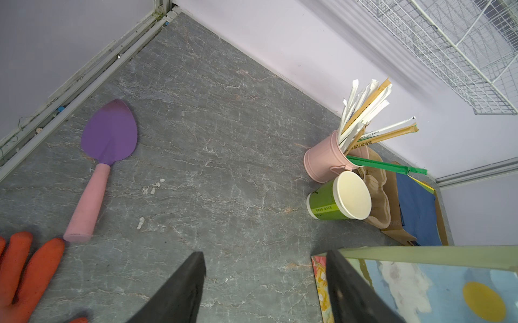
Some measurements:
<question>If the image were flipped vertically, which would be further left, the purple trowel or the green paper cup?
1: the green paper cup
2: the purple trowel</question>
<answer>2</answer>
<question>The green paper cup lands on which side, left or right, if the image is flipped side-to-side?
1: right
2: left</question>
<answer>2</answer>
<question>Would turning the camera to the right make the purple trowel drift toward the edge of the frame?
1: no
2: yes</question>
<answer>2</answer>
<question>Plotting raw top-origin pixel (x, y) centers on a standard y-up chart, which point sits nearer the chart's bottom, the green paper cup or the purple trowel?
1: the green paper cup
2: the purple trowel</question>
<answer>2</answer>
